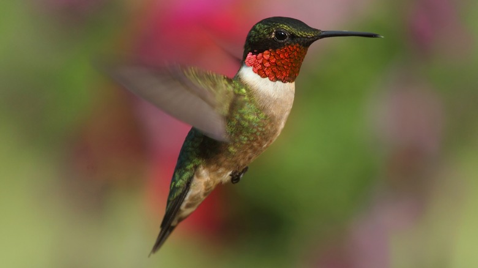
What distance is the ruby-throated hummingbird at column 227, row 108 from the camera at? Approx. 25.1 cm.
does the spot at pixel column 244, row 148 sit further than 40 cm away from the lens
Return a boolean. False
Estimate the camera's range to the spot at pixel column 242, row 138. Approx. 25.5 cm.
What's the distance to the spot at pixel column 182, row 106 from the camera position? Approx. 23.1 cm.
